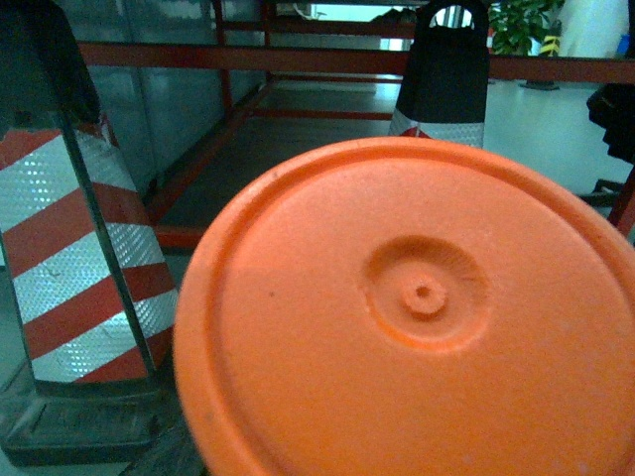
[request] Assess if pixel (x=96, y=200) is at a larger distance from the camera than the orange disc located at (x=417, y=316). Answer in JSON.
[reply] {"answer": true}
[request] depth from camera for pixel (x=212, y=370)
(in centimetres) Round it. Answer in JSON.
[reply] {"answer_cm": 7}
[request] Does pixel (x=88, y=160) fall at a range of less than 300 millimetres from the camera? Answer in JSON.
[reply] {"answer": false}
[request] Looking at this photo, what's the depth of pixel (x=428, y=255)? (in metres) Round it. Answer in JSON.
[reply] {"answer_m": 0.08}
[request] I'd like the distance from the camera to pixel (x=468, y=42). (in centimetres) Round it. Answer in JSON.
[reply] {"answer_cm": 52}
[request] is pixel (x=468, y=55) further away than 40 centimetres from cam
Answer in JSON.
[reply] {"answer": true}
